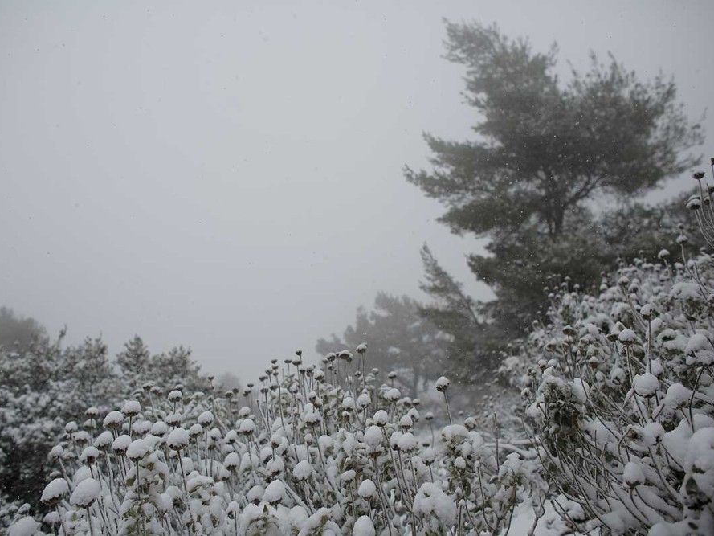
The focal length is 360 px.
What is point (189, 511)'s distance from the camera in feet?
6.43

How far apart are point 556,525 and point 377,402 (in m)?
1.86

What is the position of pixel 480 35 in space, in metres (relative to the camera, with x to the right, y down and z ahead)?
(4.25, -8.04, 12.73)

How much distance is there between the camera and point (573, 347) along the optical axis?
424 centimetres

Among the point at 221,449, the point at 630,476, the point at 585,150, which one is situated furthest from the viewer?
the point at 585,150

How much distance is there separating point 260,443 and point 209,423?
1.29 meters

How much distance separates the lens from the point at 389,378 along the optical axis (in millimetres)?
3249

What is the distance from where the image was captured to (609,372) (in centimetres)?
361

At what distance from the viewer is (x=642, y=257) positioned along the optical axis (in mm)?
7726

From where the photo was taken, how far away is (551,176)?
34.3 ft

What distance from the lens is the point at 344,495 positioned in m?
2.24

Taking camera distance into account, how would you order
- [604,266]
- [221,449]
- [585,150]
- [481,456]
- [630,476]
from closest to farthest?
[630,476] → [481,456] → [221,449] → [604,266] → [585,150]

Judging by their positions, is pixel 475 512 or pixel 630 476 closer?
pixel 630 476

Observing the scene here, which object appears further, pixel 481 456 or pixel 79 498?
pixel 481 456

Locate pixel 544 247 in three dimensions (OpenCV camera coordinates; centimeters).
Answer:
(422, -45, 842)

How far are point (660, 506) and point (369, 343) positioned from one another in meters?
22.4

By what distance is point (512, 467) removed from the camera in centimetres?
200

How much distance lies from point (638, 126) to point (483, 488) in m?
10.9

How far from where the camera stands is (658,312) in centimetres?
362

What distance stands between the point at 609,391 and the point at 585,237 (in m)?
5.97

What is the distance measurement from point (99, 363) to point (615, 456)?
10310 millimetres

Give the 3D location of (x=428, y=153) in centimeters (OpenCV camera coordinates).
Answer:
(229, -371, 1188)

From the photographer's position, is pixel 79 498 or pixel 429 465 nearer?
pixel 79 498
